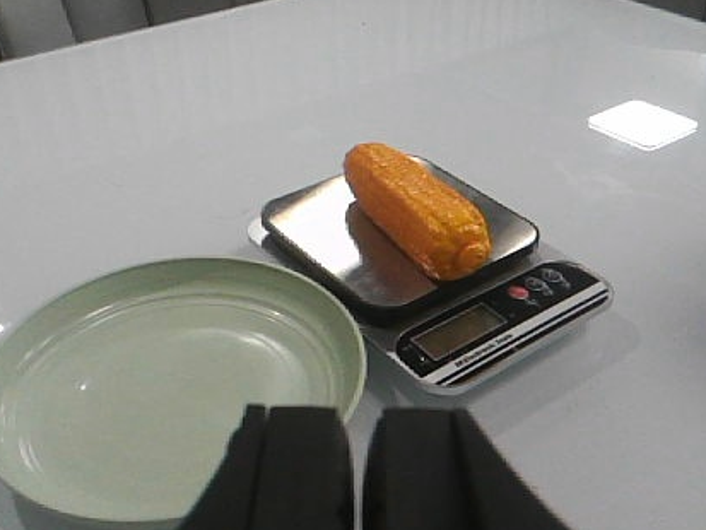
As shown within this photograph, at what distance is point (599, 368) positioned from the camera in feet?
1.563

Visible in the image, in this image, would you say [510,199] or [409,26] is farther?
[409,26]

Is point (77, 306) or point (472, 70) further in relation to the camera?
point (472, 70)

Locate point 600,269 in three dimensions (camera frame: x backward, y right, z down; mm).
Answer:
(-556, 165, 3)

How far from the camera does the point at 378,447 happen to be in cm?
10.3

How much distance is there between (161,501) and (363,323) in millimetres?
146

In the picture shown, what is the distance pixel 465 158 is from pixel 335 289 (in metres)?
0.248

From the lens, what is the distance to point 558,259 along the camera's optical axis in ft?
1.717

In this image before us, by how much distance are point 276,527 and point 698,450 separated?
1.284ft

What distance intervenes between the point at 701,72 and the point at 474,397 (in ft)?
1.722

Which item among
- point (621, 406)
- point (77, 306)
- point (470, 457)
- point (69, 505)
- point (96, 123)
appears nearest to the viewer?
point (470, 457)

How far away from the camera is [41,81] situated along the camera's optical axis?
83.5 centimetres

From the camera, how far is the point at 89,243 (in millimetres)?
591

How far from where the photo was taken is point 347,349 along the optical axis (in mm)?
454

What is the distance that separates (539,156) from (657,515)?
0.360 meters

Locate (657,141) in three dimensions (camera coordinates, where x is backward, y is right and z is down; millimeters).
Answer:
(-707, 256, -104)

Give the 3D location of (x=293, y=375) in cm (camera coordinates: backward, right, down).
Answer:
(-46.2, -3.3, 6.1)

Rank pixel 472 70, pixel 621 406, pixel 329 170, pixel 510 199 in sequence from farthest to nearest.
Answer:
pixel 472 70
pixel 329 170
pixel 510 199
pixel 621 406

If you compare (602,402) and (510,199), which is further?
(510,199)

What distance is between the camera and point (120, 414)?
0.439 m

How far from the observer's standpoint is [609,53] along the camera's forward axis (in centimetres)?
86.7

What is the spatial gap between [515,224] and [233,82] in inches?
15.68

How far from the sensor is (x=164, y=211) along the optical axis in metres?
0.626
